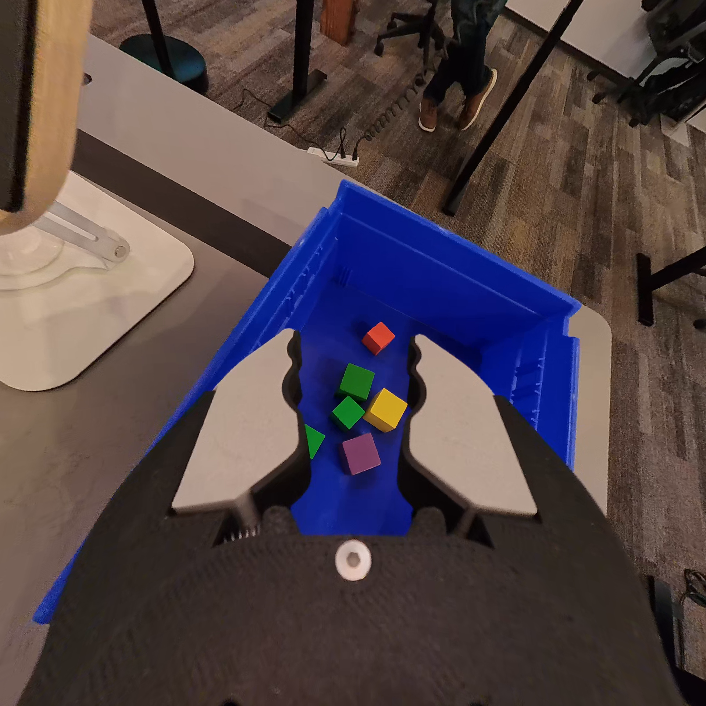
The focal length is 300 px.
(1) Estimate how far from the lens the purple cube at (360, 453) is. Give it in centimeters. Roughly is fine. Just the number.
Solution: 23
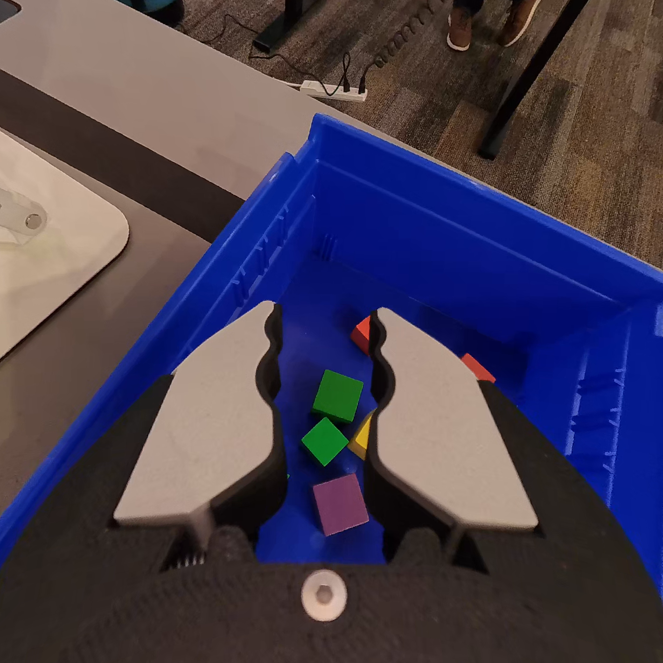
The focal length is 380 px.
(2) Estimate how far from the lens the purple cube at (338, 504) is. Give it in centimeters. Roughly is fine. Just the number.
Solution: 20
